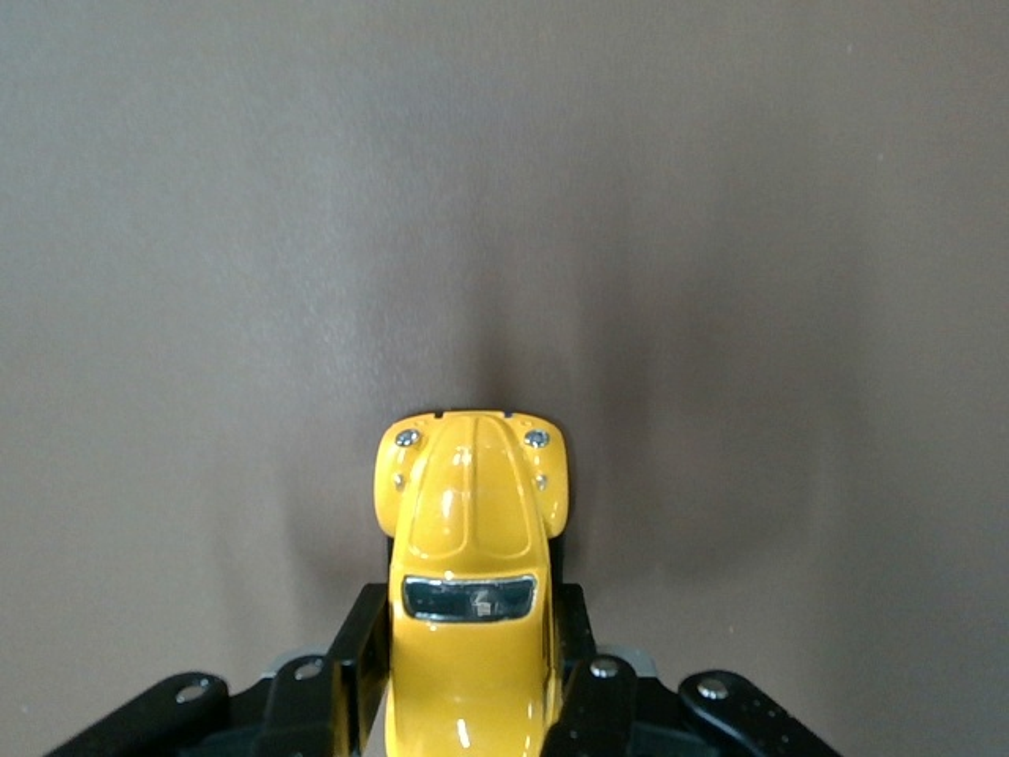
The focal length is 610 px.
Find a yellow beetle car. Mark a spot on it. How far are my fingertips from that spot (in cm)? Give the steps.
Where the fingertips would meet: at (471, 616), depth ≈ 16.4 cm
Yellow beetle car: at (470, 481), depth ≈ 13.2 cm
Forward = object depth − fingertip depth = 13.2 − 16.4 = -3.2 cm
Right of the fingertips ≈ 0.2 cm
Down from the fingertips ≈ -4.1 cm
Distance = √(forward² + right² + down²) = √((-3.2)² + 0.2² + (-4.1)²) = 5.2 cm
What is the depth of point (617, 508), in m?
0.159
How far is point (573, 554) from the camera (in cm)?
16.0
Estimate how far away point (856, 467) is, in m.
0.159
